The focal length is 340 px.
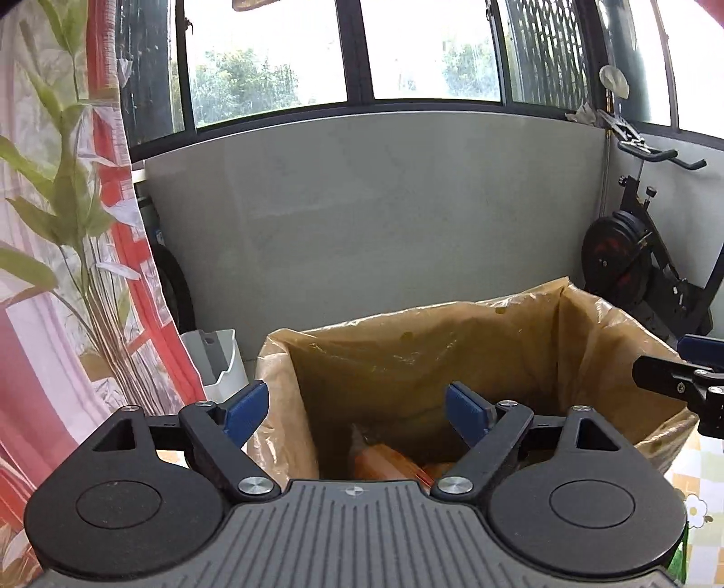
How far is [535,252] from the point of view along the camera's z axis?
1561 millimetres

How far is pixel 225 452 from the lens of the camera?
2.78 inches

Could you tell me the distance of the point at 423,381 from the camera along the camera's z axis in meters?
0.30

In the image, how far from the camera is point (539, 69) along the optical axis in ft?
4.32

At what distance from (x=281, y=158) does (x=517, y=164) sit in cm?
105.3

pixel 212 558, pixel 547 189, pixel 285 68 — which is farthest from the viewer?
pixel 547 189

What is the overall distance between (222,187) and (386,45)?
944 millimetres

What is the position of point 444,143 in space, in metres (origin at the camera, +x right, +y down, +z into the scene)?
(0.368, -0.675, 1.258)

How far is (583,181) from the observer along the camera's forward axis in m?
1.42

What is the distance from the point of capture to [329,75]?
118.8cm

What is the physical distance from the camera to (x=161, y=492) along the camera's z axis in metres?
0.05

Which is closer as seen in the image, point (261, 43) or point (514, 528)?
point (514, 528)

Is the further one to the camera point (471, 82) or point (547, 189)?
point (547, 189)

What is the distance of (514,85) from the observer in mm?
1306

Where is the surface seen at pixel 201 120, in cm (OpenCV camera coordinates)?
(-64.6, -78.0, 116.2)

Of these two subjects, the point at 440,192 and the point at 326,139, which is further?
the point at 440,192

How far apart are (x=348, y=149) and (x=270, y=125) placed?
333 millimetres

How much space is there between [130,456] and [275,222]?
4.256 feet

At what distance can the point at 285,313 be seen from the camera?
57.21 inches

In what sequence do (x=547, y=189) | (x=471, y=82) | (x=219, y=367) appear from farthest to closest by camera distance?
(x=547, y=189) > (x=471, y=82) > (x=219, y=367)

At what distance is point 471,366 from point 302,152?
44.61 inches

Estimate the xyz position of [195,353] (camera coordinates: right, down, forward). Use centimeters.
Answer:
(-53.7, 15.7, 104.1)

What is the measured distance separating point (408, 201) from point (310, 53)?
78.2cm
